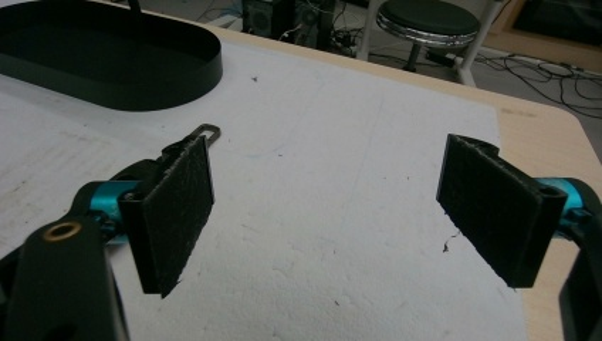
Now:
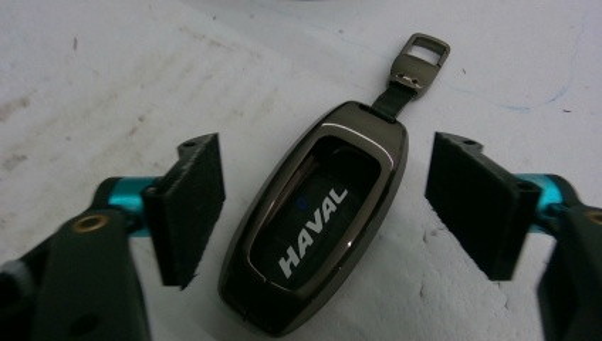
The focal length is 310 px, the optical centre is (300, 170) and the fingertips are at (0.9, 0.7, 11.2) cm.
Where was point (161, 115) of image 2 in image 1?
[37, 179]
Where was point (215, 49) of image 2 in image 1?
[81, 141]
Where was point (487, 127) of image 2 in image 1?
[234, 167]
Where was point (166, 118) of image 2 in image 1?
[41, 180]
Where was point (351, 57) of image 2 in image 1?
[165, 139]
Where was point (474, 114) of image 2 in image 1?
[229, 162]
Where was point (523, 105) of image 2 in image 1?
[257, 155]
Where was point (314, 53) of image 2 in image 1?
[143, 139]
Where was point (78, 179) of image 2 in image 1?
out of view
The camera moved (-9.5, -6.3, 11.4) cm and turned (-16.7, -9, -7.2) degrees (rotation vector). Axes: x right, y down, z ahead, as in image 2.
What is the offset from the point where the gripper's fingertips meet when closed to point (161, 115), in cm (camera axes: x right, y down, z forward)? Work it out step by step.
Match in image 1: (37, 179)
Lens distortion: small
Without the rotation = (37, 179) rotated by (16.7, 9, 7.2) degrees = (108, 62)
Parallax in x = 108 - 161 = -53 px
Pixels from centre = 108 - 300 = -192 px
Depth = (focal length * move right - pixels from centre * move ahead) / parallax = (310 * (-9.5) - (-192) * 11.4) / (-53) = (-2945 - (-2188.8)) / (-53) = -756.2 / (-53) = 14.3 cm
Right of the camera = (x - centre x) * depth / focal length = (161 - 300) * 14.3 / 310 = -6.4 cm
Down from the camera = (y - centre y) * depth / focal length = (115 - 170) * 14.3 / 310 = -2.5 cm
Offset = (right, down, depth) - fingertips = (-6.4, -2.5, 14.3) - (0.9, 0.7, 11.2) = (-7.3, -3.2, 3.1) cm
Would closing now pinch that exact spot? no
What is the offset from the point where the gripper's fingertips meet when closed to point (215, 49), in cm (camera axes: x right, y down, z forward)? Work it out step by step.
Match in image 1: (81, 141)
Lens distortion: small
Without the rotation = (81, 141) rotated by (16.7, 9, 7.2) degrees = (144, 27)
Parallax in x = 144 - 215 = -71 px
Pixels from centre = 144 - 300 = -156 px
Depth = (focal length * move right - pixels from centre * move ahead) / parallax = (310 * (-9.5) - (-156) * 11.4) / (-71) = (-2945 - (-1778.4)) / (-71) = -1166.6 / (-71) = 16.4 cm
Right of the camera = (x - centre x) * depth / focal length = (215 - 300) * 16.4 / 310 = -4.5 cm
Down from the camera = (y - centre y) * depth / focal length = (49 - 170) * 16.4 / 310 = -6.4 cm
Offset = (right, down, depth) - fingertips = (-4.5, -6.4, 16.4) - (0.9, 0.7, 11.2) = (-5.4, -7.1, 5.2) cm
Would closing now pinch that exact spot? no
